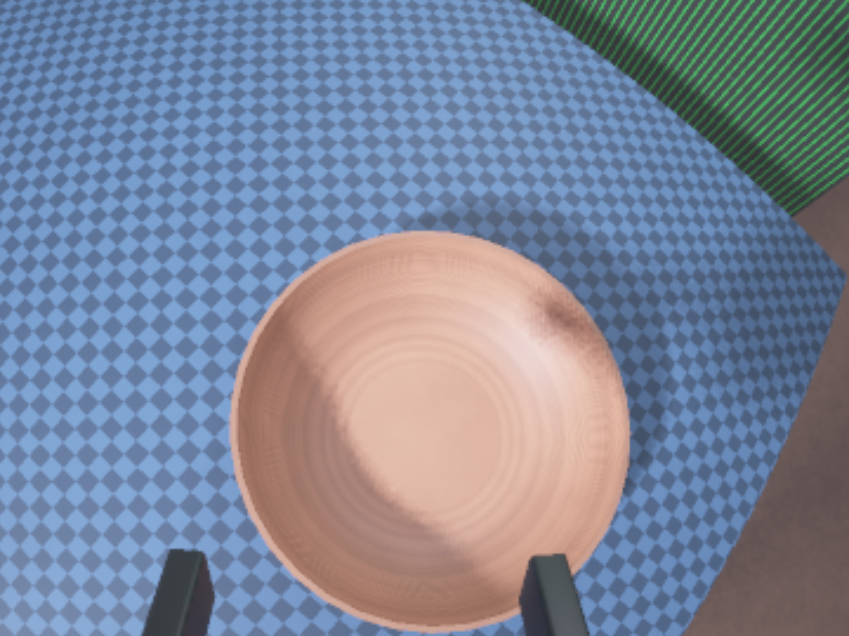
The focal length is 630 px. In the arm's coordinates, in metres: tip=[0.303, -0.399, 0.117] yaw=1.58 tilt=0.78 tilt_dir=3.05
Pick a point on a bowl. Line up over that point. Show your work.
Bowl: pixel (428, 429)
Spot straight below the gripper: (336, 553)
Gap right in the image ≈ 0.046 m
Gap up in the image ≈ 0.062 m
Image right, in the arm's axes = (cos(yaw), sin(yaw)) = (cos(1.58), sin(1.58)) = (-0.009, 1.000)
Image up, in the arm's axes = (-sin(yaw), cos(yaw)) = (-1.000, -0.009)
Move = gap right · image right + gap up · image up = 0.046 · (-0.009, 1.000) + 0.062 · (-1.000, -0.009) = (-0.062, 0.045) m
New position = tip + move = (0.303, -0.399) + (-0.062, 0.045) = (0.241, -0.354) m
Length of the move = √((-0.062)² + 0.045²) = 0.077 m
Lined up already (within 0.02 m)? 0.077 ≥ 0.02, so no
